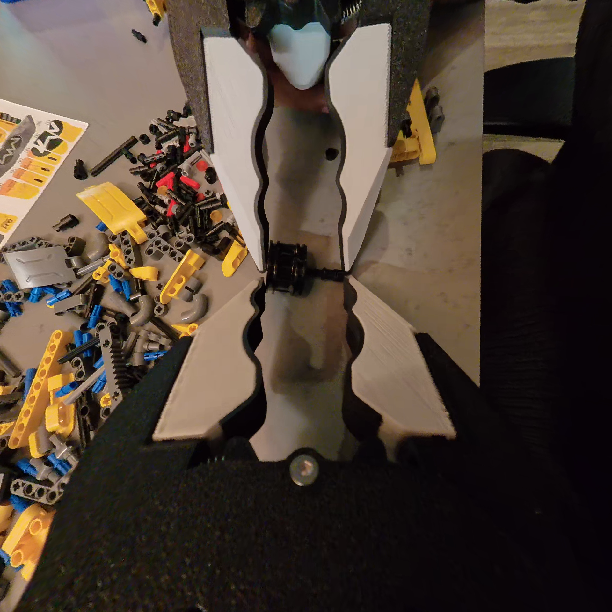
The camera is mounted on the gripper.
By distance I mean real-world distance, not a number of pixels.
**So how far is the point at column 255, row 337 from the point at column 245, row 100?**
It comes to 103 millimetres.

**So how far is the point at column 300, row 363 from the point at column 357, row 262?**
It comes to 71 millimetres.

**So how far is the point at column 332, row 92 from the point at column 485, row 351?**
It comes to 152 millimetres.

**How far is the point at column 245, row 100 from where the picture was taken?**
112 millimetres, roughly.

